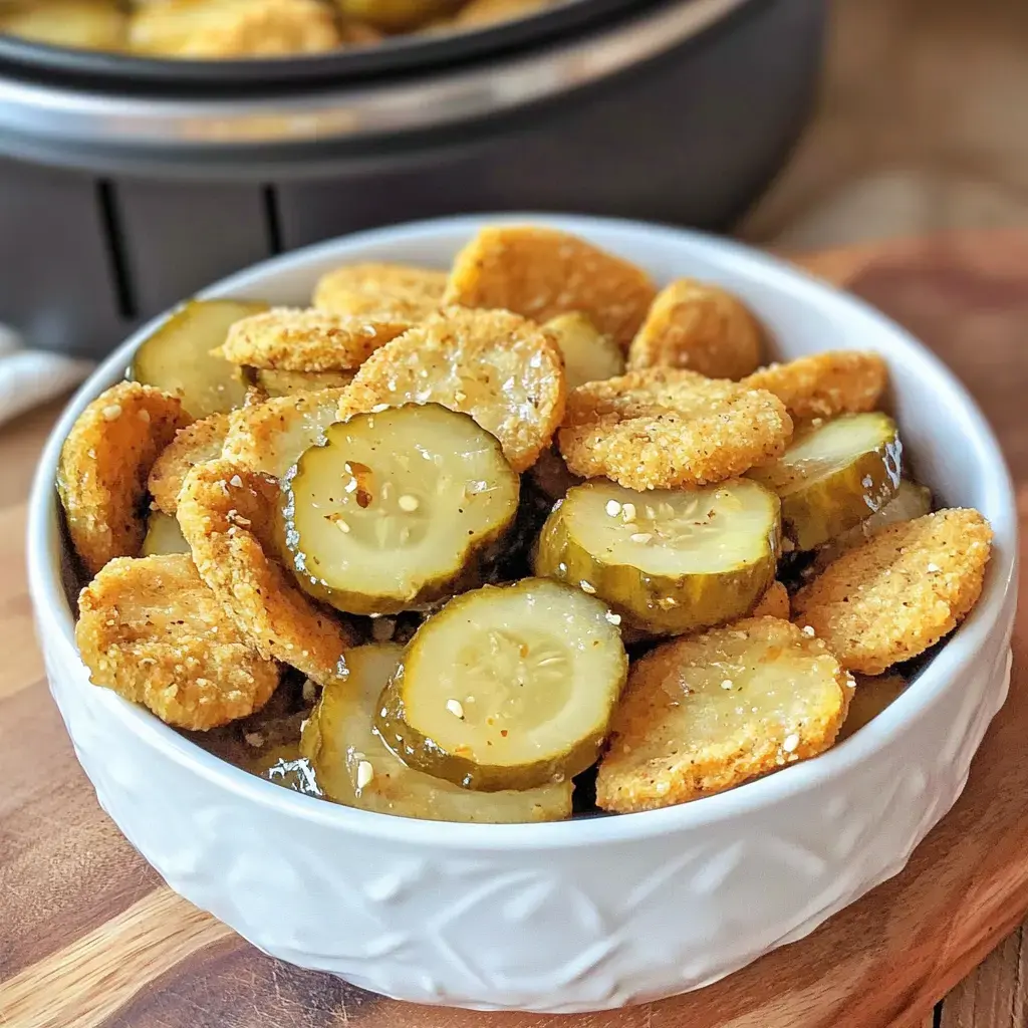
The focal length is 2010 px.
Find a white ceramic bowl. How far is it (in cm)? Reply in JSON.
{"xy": [568, 869], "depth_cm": 30.0}
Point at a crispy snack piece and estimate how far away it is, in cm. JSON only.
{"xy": [720, 715], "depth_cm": 31.5}
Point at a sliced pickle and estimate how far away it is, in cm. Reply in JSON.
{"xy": [389, 775], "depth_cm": 30.9}
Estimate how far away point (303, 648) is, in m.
0.313
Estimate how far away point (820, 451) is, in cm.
35.1
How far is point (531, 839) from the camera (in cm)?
29.7
